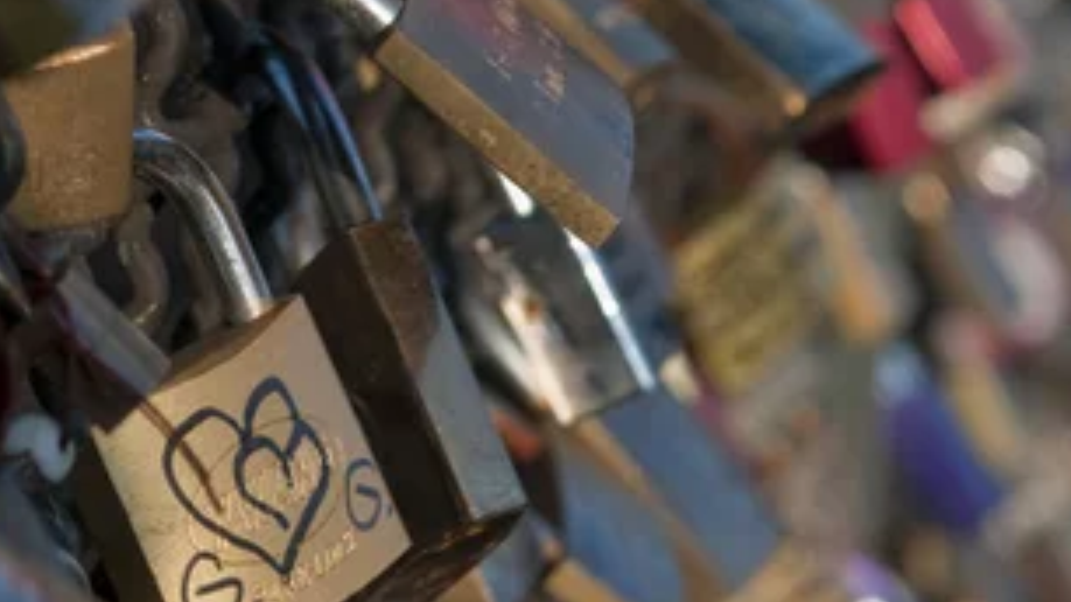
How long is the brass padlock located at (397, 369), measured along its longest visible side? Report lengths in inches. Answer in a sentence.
That's around 2.7 inches.
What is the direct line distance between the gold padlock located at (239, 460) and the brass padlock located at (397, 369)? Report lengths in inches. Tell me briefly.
Around 1.3 inches.
